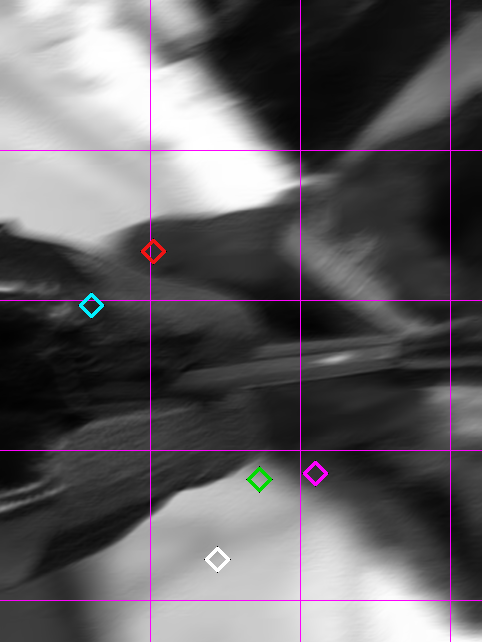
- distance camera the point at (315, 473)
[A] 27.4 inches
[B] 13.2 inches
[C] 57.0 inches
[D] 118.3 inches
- B
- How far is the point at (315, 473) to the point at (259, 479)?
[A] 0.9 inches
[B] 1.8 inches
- B
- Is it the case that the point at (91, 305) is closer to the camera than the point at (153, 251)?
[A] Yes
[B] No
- A
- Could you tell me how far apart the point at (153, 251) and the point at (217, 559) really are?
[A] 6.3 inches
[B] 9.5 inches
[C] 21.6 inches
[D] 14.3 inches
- A
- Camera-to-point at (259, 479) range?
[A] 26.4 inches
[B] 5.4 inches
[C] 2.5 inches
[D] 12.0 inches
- D
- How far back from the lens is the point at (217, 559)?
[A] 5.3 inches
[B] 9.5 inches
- B
